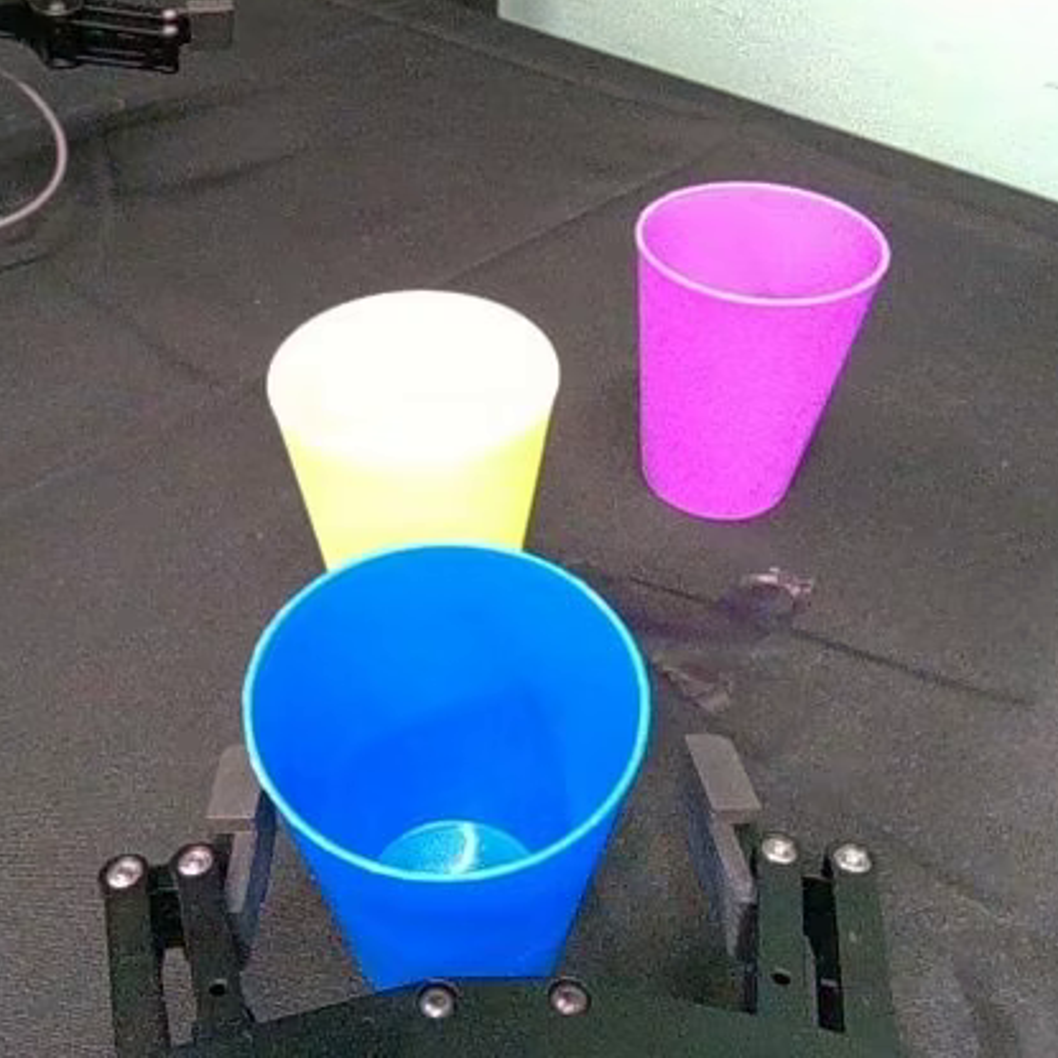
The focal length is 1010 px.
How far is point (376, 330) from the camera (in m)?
0.24
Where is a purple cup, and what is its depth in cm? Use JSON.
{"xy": [763, 274], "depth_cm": 29.2}
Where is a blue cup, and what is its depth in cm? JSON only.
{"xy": [449, 699], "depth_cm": 20.5}
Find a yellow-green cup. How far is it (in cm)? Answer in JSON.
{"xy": [411, 396], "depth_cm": 24.5}
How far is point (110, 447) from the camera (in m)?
0.33
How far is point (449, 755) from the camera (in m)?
0.21
